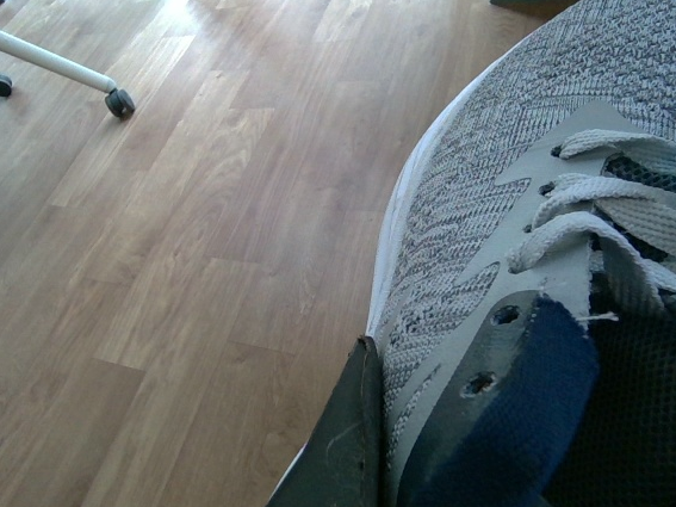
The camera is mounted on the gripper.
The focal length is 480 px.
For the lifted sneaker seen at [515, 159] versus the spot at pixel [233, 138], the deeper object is the spot at pixel [233, 138].
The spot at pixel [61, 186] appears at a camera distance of 1007 mm.
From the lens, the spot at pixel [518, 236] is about 90 mm away.
